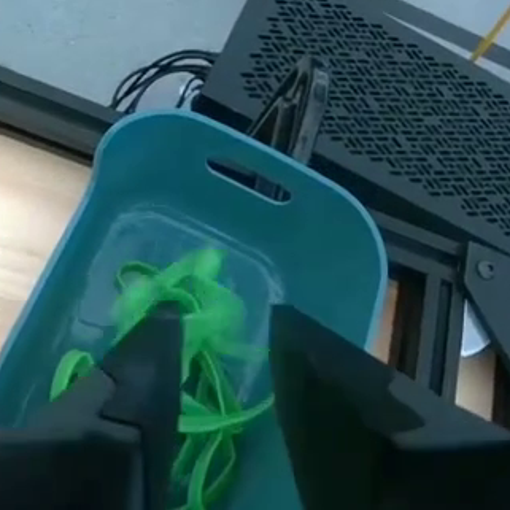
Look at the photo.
- Is the robot hand farther right than the corner teal basket seen at (164, 208)? Answer yes or no.
- yes
- In the frame, is the black frame rail seen at (450, 272) right or left of the jaws?
- right
- Would 6 cm of travel straight ahead put the fingertips short of the corner teal basket seen at (164, 208)? Answer yes or no.
- yes
